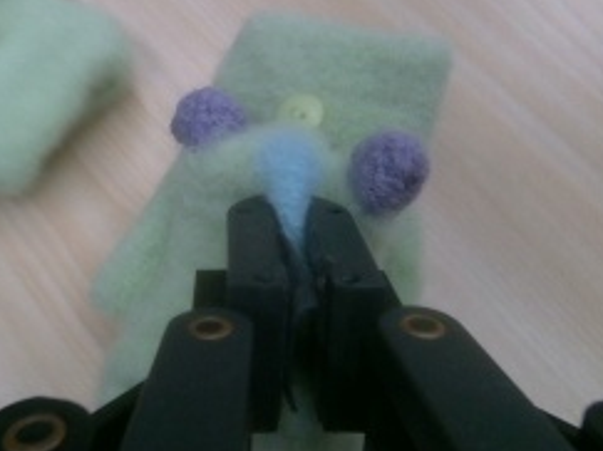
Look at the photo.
If I'm looking through this camera, how far away is the point at <509, 83>?
Close to 19.7 cm.

what is distance between the decorated green mitten at <328, 102> and the little blue tuft at <291, 172>
My estimate is 4.0 cm.

Could you estimate how far the point at <403, 365> is from the camera?
Estimated at 6.6 cm.

How far away from the viewer does the purple pompom at <207, 117> sit?
Depth: 12.0 cm.

Depth of the decorated green mitten at <328, 102> from the viewer?
Around 14.4 cm.

